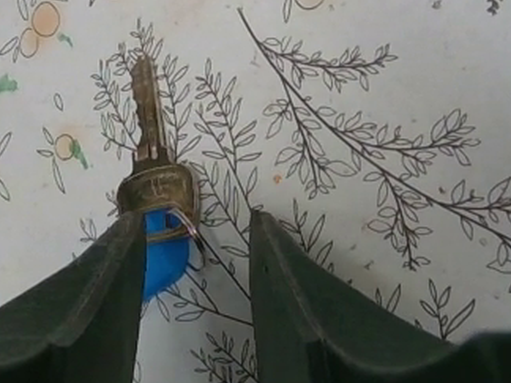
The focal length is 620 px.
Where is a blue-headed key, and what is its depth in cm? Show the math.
Pixel: (160, 186)
Endpoints: (156, 81), (156, 292)
Size in pixels = 292 - 81 = 211 px
True size ≈ 5.8 cm
Distance from the camera = focal length · true size / size in pixels = 620 · 5.8 / 211 = 17.0 cm
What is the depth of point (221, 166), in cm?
16.1
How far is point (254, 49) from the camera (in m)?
0.16
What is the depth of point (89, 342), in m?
0.08
